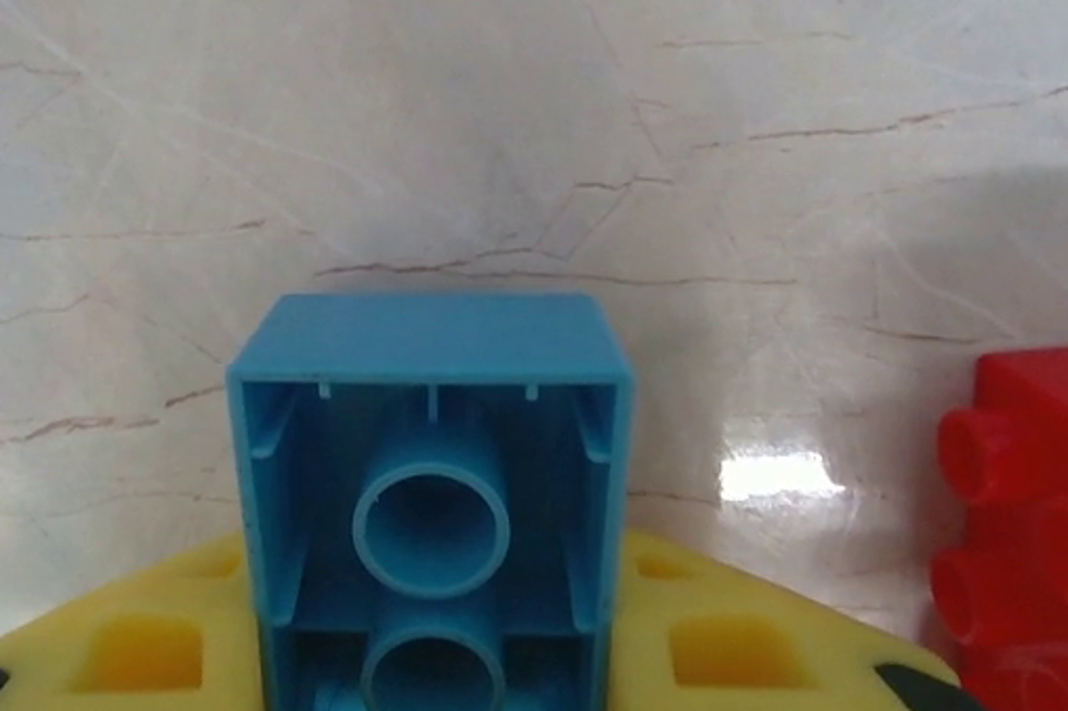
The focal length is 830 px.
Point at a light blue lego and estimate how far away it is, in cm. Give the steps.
Location: (432, 442)
Edge pixels: (247, 531), (619, 531)
Apparent size = 619 - 247 = 372 px
True size ≈ 3.0 cm
Distance from the camera = focal length × true size / apparent size = 830 × 3.0 / 372 = 6.7 cm
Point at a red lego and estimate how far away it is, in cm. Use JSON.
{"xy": [1024, 594], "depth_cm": 7.8}
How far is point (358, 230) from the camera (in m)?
0.086
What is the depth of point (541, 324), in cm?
7.4
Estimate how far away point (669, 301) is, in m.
0.086
